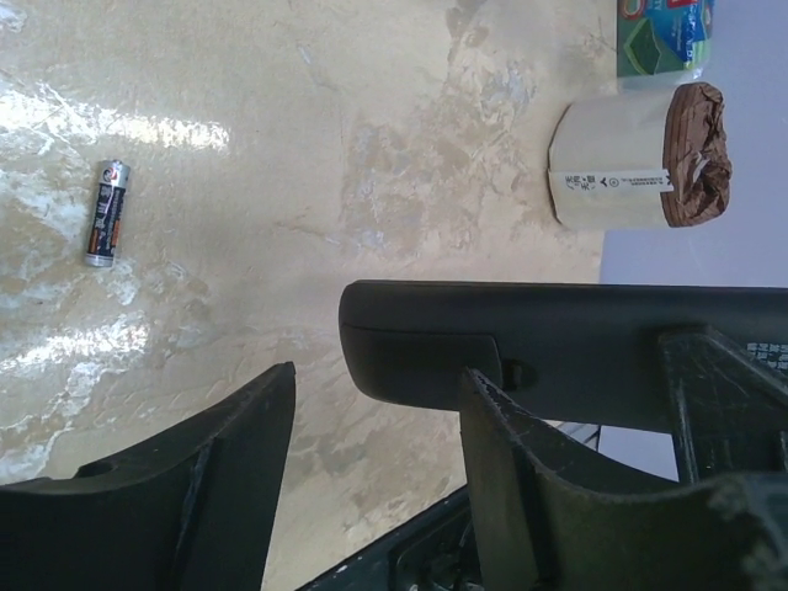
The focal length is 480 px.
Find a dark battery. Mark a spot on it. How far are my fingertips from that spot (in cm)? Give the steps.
Where the fingertips would meet: pixel (375, 378), depth ≈ 14.8 cm
Dark battery: pixel (113, 181), depth ≈ 18.9 cm
Ahead = object depth − fingertip depth = 18.9 − 14.8 = 4.1 cm
Right of the fingertips ≈ -10.6 cm
Down from the fingertips ≈ -7.1 cm
Distance = √(ahead² + right² + down²) = √(4.1² + (-10.6)² + (-7.1)²) = 13.4 cm
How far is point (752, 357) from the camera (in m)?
0.118
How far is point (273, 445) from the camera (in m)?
0.123
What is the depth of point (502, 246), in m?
0.413
